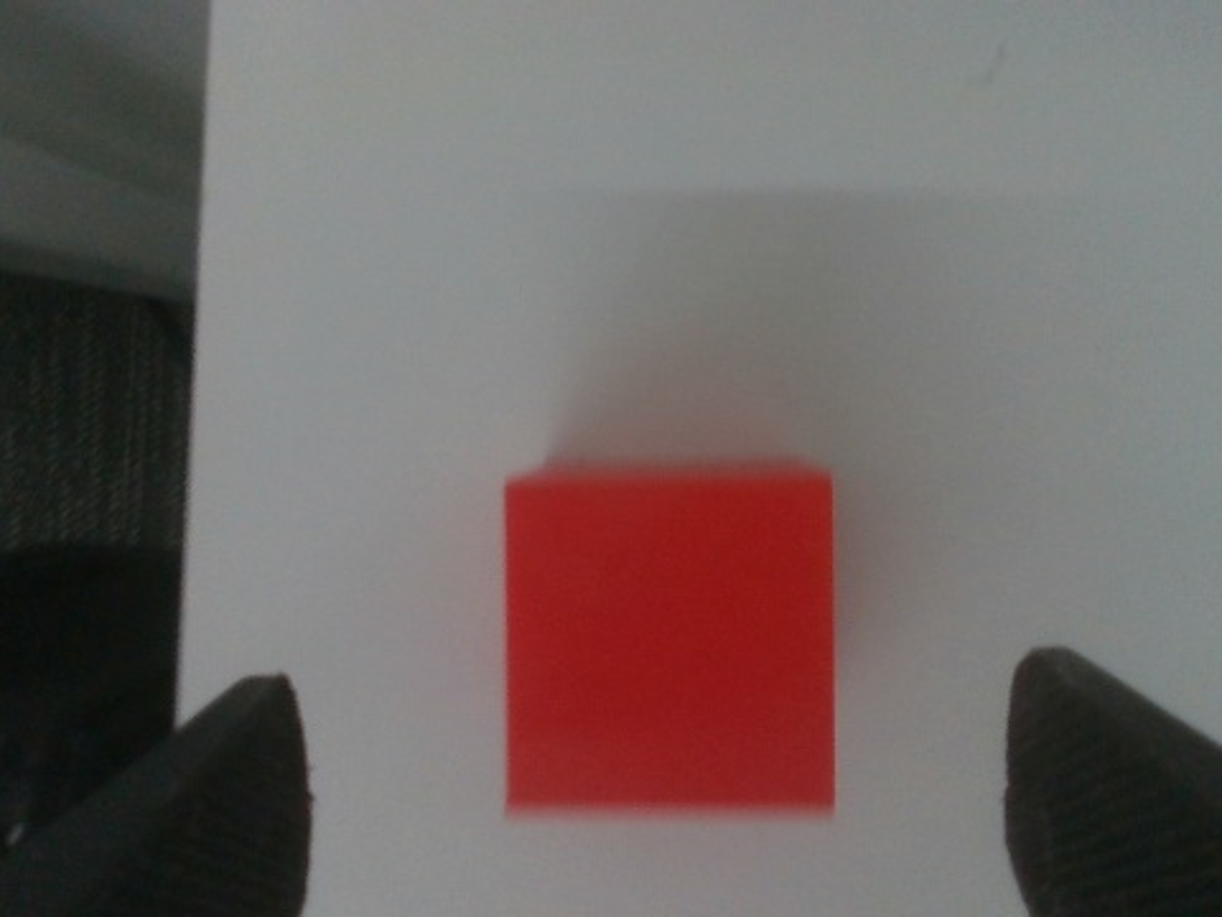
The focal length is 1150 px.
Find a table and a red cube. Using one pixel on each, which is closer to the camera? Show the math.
Table: pixel (362, 459), depth: about 23.4 cm
Red cube: pixel (670, 640), depth: about 17.3 cm
Compare the depths: 17.3 < 23.4
Answer: red cube
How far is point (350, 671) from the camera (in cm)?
23.5
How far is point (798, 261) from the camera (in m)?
0.23
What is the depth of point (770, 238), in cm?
22.8
